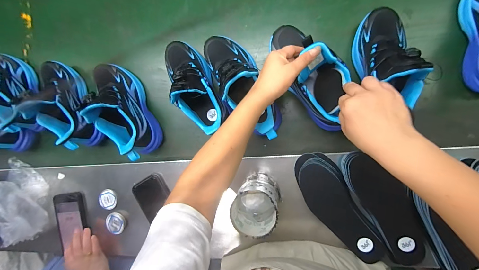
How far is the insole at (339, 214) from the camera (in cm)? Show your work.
Edge pixels: (305, 153), (368, 263)
Real size parallel to the image plane ≈ 25.1 cm
Size in the image = √((368 − 305)² + (263 − 153)²) = 127 px
Focal length ≈ 210 px
Distance = focal length × real size / size in the image = 210 × 25.1 / 127 = 41.5 cm
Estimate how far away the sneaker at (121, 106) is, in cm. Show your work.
Edge pixels: (93, 75), (162, 142)
Real size parallel to the image plane ≈ 20.9 cm
Size in the image = √((162 − 93)² + (142 − 75)²) = 96 px
Distance = focal length × real size / size in the image = 210 × 20.9 / 96 = 45.7 cm
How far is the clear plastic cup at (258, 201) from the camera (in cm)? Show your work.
Edge pixels: (255, 172), (255, 238)
Real size parallel to the image plane ≈ 12.5 cm
Size in the image = 238 − 172 = 66 px
Distance = focal length × real size / size in the image = 210 × 12.5 / 66 = 39.8 cm
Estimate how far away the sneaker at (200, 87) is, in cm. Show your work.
Edge pixels: (172, 41), (210, 134)
Real size parallel to the image plane ≈ 20.4 cm
Size in the image = √((210 − 172)² + (134 − 41)²) = 100 px
Distance = focal length × real size / size in the image = 210 × 20.4 / 100 = 42.8 cm
